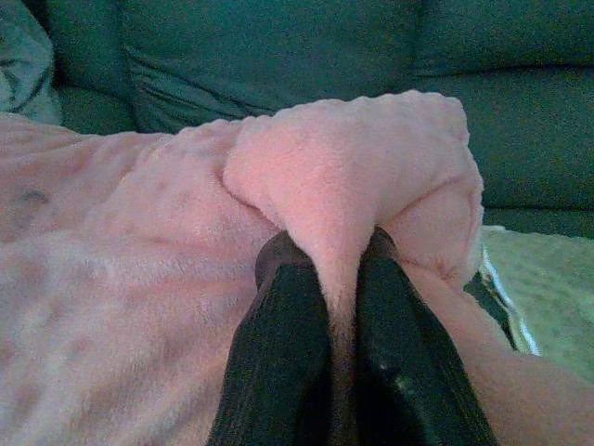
(1) Assess if the point at column 232, row 154 is at a larger distance from the camera than the point at column 38, row 106.
Solution: No.
(2) What's the length of the vector from the point at column 302, row 19 to the point at column 233, row 155? No need to be exact.
Solution: 51 cm.
(3) how much behind the point at column 40, row 352 is the point at column 302, row 19
No need to be exact.
Solution: 46 cm.
